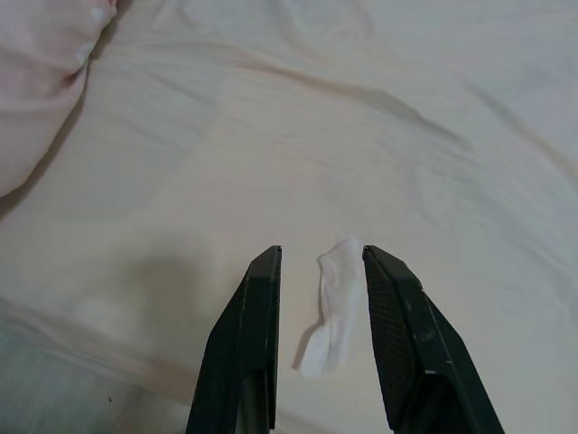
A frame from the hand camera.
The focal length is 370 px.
1. delta depth pixel (559, 202) vs pixel (166, 276)? Roughly is fine. Use a full sentence.
Behind pixel (166, 276), at a greater camera distance, sits pixel (559, 202), by 6 cm.
2. Pixel (481, 253) is how far from the camera? Roughly is fine. Use a full sentence.
The range from the camera to pixel (481, 253) is 36 cm.
3. Find the distance between pixel (175, 59) and the camera. Roughly is fine. Use a full sentence.
Pixel (175, 59) appears at a camera distance of 43 cm.
